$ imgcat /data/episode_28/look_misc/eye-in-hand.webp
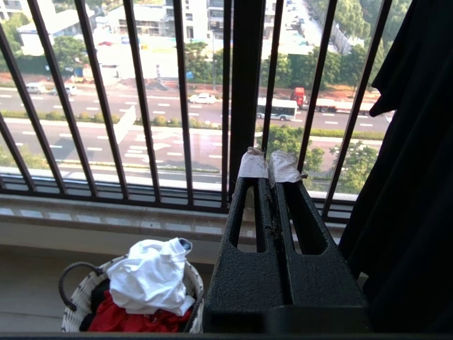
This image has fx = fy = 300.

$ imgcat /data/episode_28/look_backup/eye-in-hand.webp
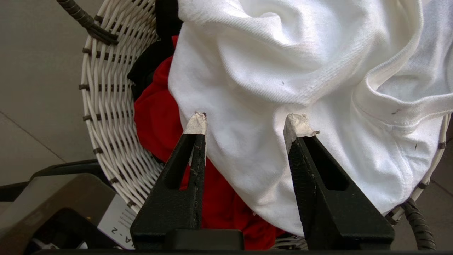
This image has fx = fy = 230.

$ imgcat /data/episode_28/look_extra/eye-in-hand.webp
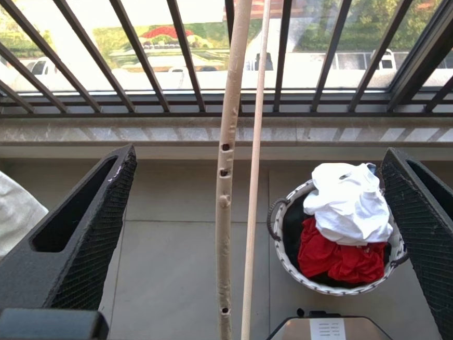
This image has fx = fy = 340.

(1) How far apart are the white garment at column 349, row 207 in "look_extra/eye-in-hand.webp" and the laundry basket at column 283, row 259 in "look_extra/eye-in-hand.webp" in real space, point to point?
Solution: 24.6 centimeters
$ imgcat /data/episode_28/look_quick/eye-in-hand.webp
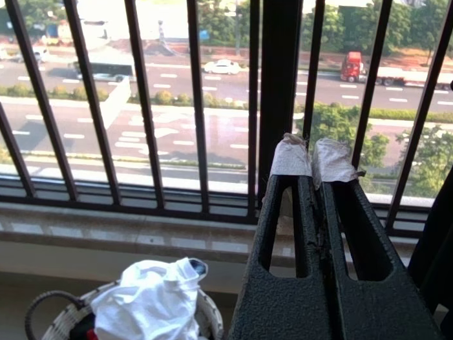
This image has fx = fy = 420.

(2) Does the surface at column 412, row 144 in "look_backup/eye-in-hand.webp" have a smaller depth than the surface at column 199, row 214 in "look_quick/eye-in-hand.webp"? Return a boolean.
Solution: true
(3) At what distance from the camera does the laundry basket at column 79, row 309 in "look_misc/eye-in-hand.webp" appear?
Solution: 89.6 centimeters
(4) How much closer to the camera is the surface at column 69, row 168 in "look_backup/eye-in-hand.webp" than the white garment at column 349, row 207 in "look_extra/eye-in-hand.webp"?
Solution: 50.5 centimeters
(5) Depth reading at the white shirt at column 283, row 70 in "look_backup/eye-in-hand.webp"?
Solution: 12.8 centimeters
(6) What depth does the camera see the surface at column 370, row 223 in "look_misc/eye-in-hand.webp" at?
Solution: 54.8 centimeters
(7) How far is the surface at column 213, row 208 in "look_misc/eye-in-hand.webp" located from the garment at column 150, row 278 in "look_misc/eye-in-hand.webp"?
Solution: 39.5 centimeters
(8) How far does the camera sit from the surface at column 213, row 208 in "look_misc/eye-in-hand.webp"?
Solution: 116.8 centimeters
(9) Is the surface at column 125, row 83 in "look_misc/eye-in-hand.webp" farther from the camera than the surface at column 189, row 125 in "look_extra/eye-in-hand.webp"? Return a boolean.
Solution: false
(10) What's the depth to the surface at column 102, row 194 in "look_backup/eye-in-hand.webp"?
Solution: 39.1 centimeters
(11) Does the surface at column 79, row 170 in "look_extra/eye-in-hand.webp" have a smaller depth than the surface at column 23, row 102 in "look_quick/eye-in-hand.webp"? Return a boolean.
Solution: false
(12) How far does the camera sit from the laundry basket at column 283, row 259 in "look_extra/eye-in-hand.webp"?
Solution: 100.4 centimeters
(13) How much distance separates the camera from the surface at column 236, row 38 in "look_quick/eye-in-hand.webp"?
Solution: 89.4 centimeters
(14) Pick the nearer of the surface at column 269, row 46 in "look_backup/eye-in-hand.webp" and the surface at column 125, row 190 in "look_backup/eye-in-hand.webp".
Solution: the surface at column 269, row 46 in "look_backup/eye-in-hand.webp"
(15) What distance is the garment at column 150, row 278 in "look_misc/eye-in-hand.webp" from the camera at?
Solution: 83.6 centimeters
